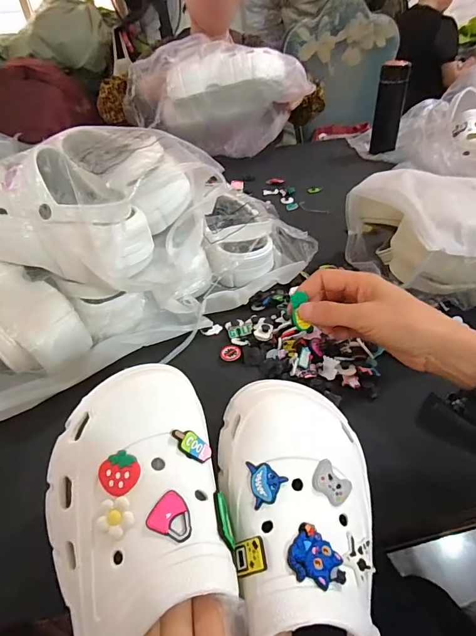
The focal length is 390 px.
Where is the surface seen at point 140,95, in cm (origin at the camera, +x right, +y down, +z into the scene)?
(-22.0, -50.2, 88.0)

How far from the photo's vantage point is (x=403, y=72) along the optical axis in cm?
87.1

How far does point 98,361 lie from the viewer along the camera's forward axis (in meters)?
0.473

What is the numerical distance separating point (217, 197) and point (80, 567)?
47.6 cm

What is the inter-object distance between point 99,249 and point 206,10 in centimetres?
94.4

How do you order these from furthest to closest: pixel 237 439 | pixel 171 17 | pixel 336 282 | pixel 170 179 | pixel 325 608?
pixel 171 17, pixel 170 179, pixel 336 282, pixel 237 439, pixel 325 608

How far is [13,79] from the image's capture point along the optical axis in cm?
208.3

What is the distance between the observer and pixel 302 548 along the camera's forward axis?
0.232 m

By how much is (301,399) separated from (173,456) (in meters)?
0.097

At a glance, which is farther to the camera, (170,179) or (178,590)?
(170,179)

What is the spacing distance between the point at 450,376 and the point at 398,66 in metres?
0.856

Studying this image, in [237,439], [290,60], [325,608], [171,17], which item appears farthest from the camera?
[171,17]

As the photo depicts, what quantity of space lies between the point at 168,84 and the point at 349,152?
479 millimetres

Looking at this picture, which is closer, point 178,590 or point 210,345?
point 178,590

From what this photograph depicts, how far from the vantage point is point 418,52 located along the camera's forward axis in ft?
6.519

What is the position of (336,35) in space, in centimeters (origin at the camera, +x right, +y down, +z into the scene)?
(34.6, -99.1, 136.7)

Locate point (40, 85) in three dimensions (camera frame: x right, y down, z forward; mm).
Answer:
(-1106, -1298, 2179)

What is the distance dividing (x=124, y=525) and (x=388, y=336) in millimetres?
230

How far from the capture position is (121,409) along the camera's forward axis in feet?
0.866

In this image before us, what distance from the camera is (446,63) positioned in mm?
1882

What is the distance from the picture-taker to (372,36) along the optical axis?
1.376 m

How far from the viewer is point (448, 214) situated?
0.420m

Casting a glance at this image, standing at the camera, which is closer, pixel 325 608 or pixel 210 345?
pixel 325 608
